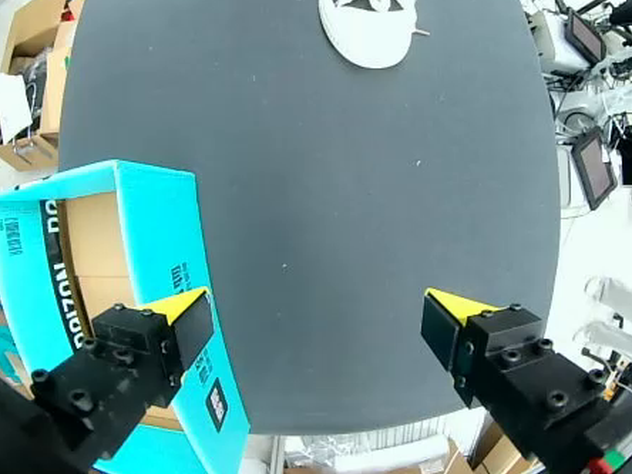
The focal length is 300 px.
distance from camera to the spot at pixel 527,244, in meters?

The depth is 0.328 meters.

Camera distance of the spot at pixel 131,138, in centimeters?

It's 29.5 centimeters away.

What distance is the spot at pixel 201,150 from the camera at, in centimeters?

Its depth is about 30.0 centimeters.

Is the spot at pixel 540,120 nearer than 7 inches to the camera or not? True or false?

false

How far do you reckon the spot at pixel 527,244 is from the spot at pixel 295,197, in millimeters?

I'd say 306 millimeters.

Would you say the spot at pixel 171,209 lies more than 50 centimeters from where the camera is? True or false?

false

